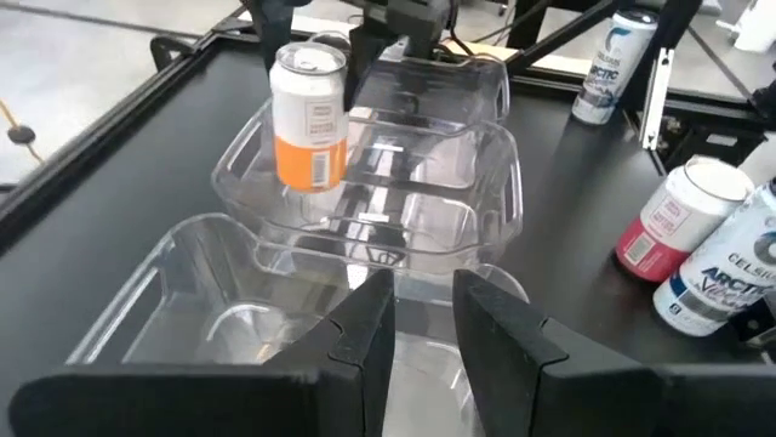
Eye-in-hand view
to get centred horizontally in the frame, the blue-and-white can located at (723,276) needs to go left.
Moving the orange can located at (308,117) over to the blue-and-white can located at (723,276) requires a horizontal shift in the frame to the right.
In this shot, the vertical image direction of the orange can located at (308,117) with respect to the blue-and-white can located at (723,276) is up.
